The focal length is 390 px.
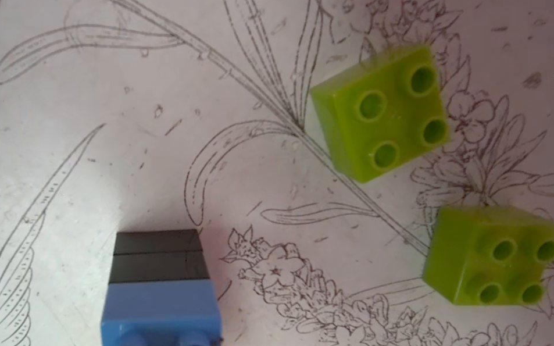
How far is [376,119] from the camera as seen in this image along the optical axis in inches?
5.38

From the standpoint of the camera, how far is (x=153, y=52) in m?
0.132

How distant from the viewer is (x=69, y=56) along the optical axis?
12.3cm

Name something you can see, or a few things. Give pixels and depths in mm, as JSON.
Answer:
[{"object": "lime brick", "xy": [379, 110], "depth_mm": 137}]

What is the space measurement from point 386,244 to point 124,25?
12.9cm

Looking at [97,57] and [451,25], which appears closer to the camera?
[97,57]

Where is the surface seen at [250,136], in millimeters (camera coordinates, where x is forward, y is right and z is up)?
(150, -11, 12)

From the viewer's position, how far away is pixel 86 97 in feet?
0.419

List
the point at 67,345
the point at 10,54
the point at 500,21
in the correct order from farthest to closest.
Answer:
1. the point at 500,21
2. the point at 67,345
3. the point at 10,54

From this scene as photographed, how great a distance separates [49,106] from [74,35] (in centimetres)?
2.4

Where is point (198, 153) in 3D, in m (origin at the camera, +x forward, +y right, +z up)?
(0.145, -0.029, 0.007)

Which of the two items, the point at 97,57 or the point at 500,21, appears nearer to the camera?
the point at 97,57

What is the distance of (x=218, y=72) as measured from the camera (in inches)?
5.55

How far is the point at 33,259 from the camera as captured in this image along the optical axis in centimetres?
13.3

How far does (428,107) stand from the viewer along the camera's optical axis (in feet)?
0.477

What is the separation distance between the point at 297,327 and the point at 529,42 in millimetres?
129

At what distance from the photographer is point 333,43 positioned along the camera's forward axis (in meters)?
0.152

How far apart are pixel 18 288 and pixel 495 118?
19.4 centimetres
